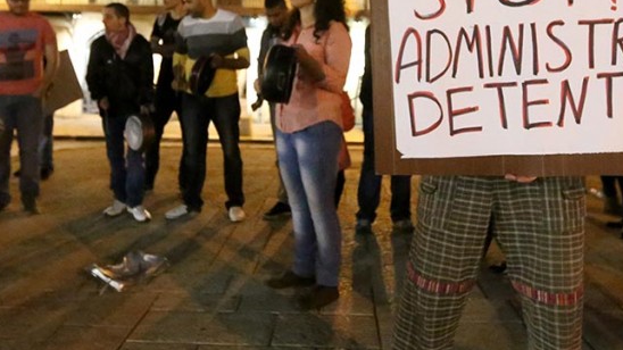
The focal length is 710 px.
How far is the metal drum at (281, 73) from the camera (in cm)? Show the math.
Edges: (284, 43), (270, 104)
Physical size ~ 33.7 cm
Size in pixels = sqrt((284 - 270)**2 + (104 - 43)**2) = 63 px
Distance = focal length * physical size / size in pixels = 710 * 33.7 / 63 = 379.8 cm
